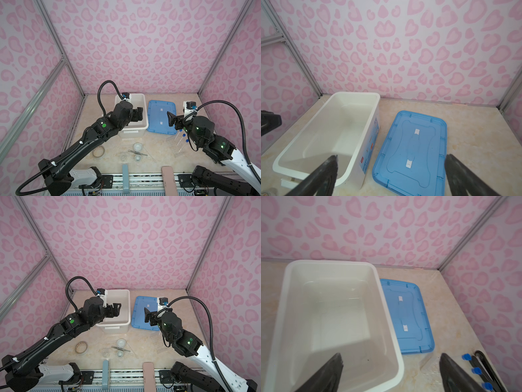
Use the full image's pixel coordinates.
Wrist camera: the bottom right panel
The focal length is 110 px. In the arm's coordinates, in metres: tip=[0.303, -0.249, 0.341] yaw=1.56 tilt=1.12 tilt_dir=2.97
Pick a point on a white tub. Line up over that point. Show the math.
White tub: pixel (385, 306)
Going straight down, the gripper lands at: (353, 376)
Error right in the picture ≈ 0.046 m
Error up in the picture ≈ 0.145 m
Picture right, in the arm's axes = (cos(yaw), sin(yaw)) = (cos(1.56), sin(1.56)) = (0.011, 1.000)
Picture up, in the arm's axes = (-sin(yaw), cos(yaw)) = (-1.000, 0.011)
Move = error right · picture right + error up · picture up = 0.046 · (0.011, 1.000) + 0.145 · (-1.000, 0.011) = (-0.144, 0.048) m
Target = tip + move = (0.303, -0.249) + (-0.144, 0.048) = (0.159, -0.201) m
Distance to move = √((-0.144)² + 0.048²) = 0.152 m
Lined up to begin with (within 0.02 m)? 0.152 ≥ 0.02, so no
